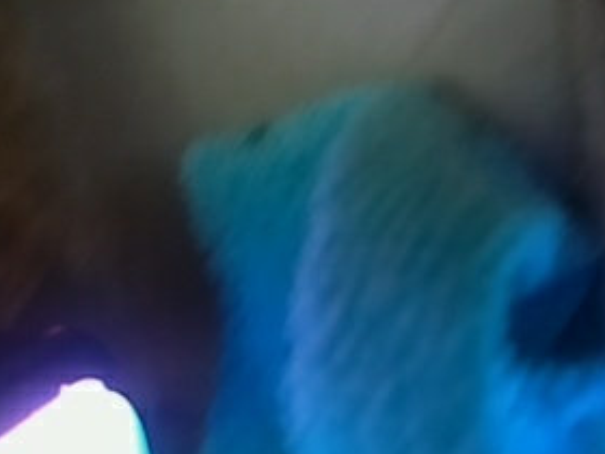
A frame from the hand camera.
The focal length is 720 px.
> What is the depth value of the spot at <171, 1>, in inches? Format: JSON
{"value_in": 3.9}
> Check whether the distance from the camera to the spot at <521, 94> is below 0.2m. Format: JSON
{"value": true}
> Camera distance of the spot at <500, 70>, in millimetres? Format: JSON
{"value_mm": 90}
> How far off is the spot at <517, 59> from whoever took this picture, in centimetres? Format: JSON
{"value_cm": 8.9}
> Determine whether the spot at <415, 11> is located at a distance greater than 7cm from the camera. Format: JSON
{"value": true}
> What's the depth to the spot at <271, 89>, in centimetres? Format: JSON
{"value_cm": 10.0}
